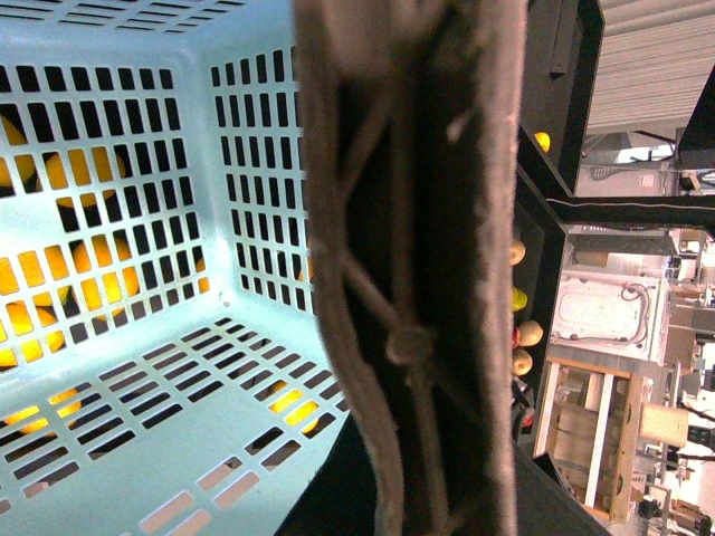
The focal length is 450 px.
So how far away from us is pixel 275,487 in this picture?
About 9.0 inches from the camera.
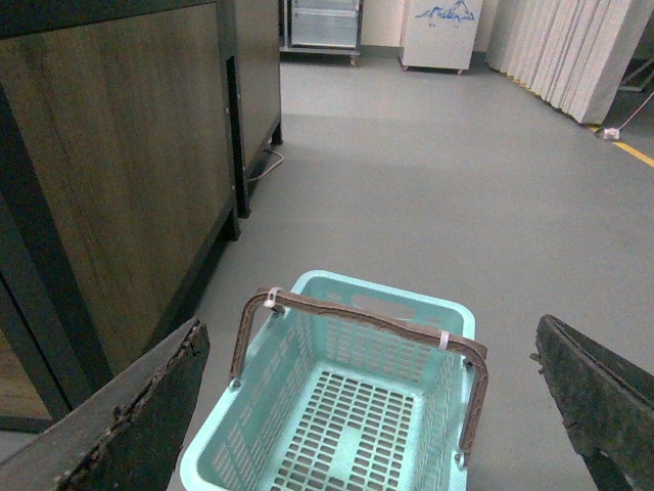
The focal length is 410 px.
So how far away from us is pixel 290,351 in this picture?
About 24.8 inches from the camera.
